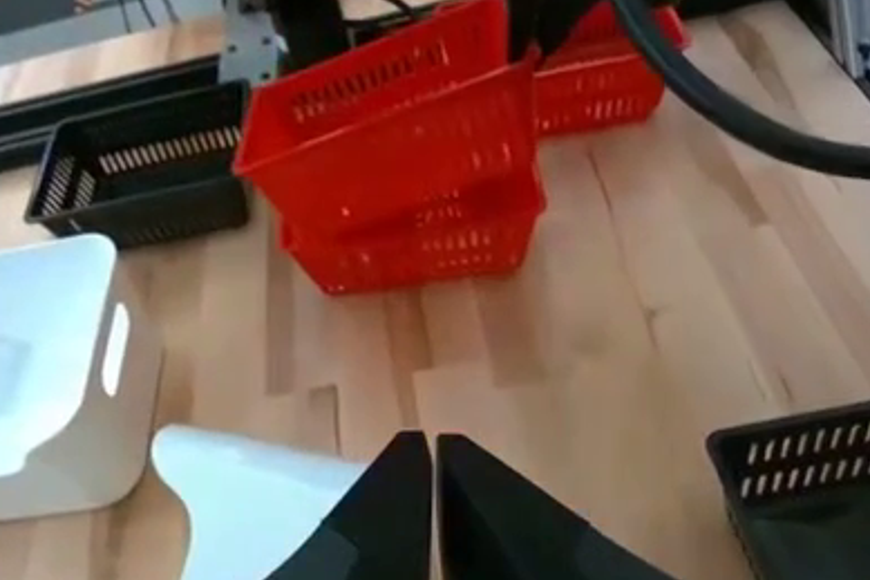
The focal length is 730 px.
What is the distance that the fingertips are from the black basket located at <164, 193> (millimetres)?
about 407 mm
